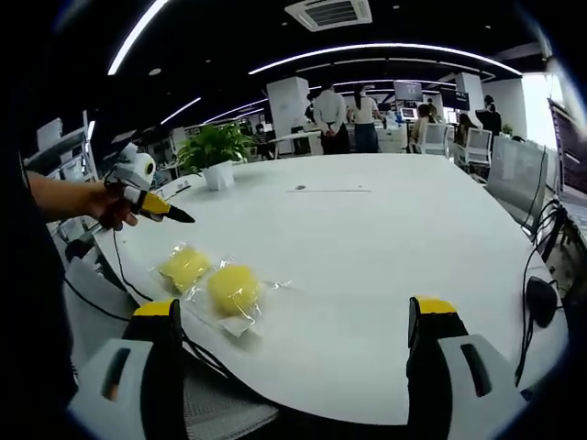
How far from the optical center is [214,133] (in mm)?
769

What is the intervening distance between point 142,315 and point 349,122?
3.133 m

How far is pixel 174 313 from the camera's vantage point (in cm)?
8.3

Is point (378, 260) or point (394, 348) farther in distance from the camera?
point (378, 260)

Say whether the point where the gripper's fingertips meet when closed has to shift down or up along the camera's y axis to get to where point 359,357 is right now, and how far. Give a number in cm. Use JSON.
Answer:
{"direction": "down", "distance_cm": 10.8}

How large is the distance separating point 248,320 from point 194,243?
1.048ft

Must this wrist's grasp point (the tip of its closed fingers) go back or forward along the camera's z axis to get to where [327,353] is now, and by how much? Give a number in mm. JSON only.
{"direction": "forward", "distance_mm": 57}

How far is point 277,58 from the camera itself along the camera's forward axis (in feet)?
10.512

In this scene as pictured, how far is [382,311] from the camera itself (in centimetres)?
21.9

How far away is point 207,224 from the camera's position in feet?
1.864

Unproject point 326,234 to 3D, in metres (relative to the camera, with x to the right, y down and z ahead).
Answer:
(0.068, 0.038, 0.410)

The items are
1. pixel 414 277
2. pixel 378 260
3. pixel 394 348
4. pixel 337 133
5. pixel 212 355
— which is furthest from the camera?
pixel 337 133

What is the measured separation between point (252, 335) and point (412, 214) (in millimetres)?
424

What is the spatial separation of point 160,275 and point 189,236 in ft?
0.583

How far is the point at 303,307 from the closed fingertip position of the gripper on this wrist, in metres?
0.148

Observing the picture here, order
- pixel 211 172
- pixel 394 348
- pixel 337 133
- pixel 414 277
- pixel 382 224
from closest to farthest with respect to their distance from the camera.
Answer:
pixel 394 348 < pixel 414 277 < pixel 382 224 < pixel 211 172 < pixel 337 133

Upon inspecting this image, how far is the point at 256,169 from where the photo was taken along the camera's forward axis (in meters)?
1.153

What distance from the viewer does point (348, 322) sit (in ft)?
0.716

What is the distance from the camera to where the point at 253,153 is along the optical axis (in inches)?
196.01

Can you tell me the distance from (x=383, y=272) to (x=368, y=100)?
2759 millimetres

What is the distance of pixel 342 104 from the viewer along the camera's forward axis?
2.123m

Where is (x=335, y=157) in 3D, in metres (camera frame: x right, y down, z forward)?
(0.230, -0.341, 1.061)

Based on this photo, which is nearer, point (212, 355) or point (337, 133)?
point (212, 355)

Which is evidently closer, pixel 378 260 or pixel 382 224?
pixel 378 260

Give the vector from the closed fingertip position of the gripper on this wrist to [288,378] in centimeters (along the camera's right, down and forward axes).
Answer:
(-1.9, 12.8, 3.4)

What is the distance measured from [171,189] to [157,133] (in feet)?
19.754

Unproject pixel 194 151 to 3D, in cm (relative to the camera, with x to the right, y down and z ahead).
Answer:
(-46.0, -29.7, 76.7)
